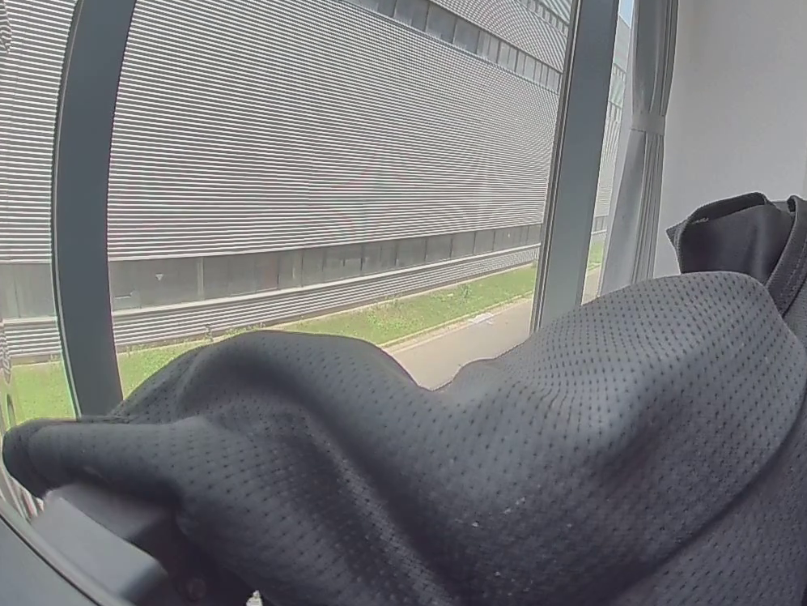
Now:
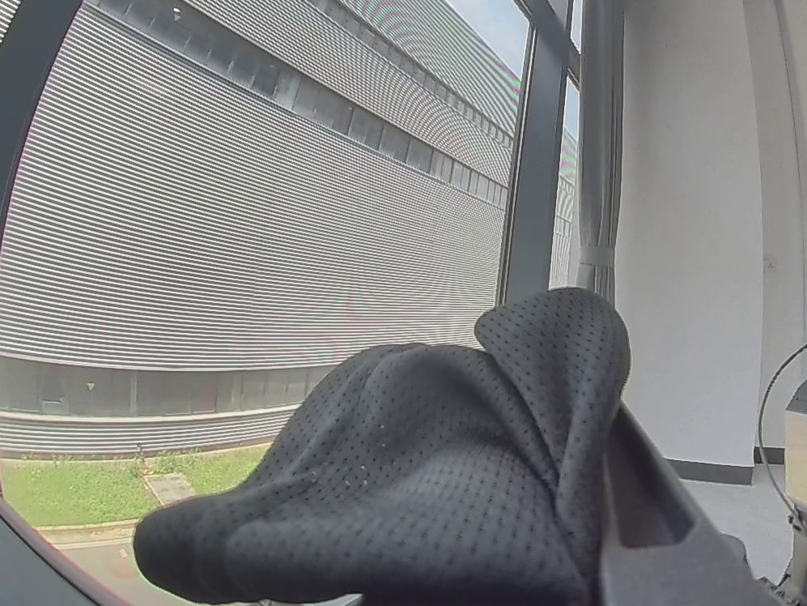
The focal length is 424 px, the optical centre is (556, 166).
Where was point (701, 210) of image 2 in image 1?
[751, 87]
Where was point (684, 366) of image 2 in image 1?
hidden
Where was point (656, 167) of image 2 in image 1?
[708, 42]
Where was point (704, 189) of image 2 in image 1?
[755, 67]
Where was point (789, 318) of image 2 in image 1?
out of view
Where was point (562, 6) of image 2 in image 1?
out of view
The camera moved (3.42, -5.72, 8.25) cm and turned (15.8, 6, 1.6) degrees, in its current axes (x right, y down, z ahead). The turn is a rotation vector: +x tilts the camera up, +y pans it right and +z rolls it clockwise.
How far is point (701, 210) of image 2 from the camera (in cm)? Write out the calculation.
In image 1: (751, 87)
Lens distortion: too large to triangulate
Depth ≈ 191.1 cm
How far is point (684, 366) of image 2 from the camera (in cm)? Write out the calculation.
In image 1: hidden, so can't triangulate
Depth ≈ 169.8 cm
